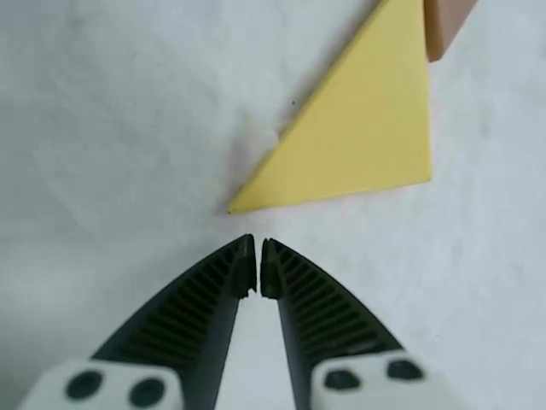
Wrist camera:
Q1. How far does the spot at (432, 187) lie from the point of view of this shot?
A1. The distance between the lens and the spot at (432, 187) is 15.3 cm.

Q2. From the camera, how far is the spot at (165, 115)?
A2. The z-distance from the camera to the spot at (165, 115) is 13.6 cm.

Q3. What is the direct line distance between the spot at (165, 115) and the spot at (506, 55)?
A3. The distance separating the spot at (165, 115) and the spot at (506, 55) is roughly 13.1 cm.

